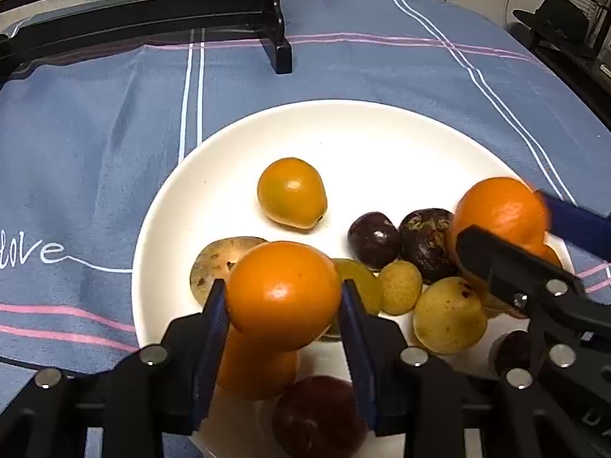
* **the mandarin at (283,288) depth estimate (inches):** 3.8
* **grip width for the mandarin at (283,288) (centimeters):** 3.5
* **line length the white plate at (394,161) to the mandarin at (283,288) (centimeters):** 17.6
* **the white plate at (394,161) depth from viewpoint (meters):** 0.246
